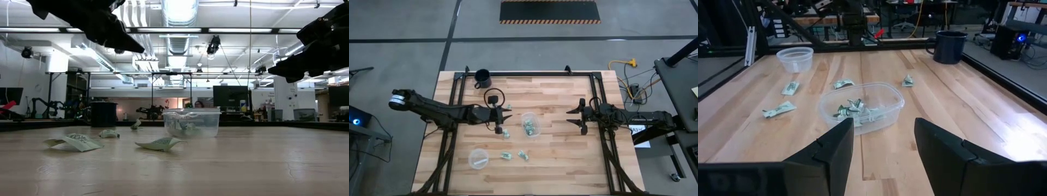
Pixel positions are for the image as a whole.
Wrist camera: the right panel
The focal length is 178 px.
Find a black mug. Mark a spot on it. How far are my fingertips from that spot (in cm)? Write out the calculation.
Where the fingertips would meet: at (889, 127), depth ~ 10.9 cm
Black mug: at (949, 45), depth ~ 55.5 cm
Ahead = object depth - fingertip depth = 55.5 - 10.9 = 44.6 cm
Right of the fingertips ~ 23.2 cm
Down from the fingertips ~ -18.0 cm
Distance = sqrt(ahead**2 + right**2 + down**2) = sqrt(44.6**2 + 23.2**2 + (-18.0)**2) = 53.4 cm
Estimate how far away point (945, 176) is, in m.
0.073
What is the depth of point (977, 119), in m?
0.334
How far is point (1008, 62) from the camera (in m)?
2.574
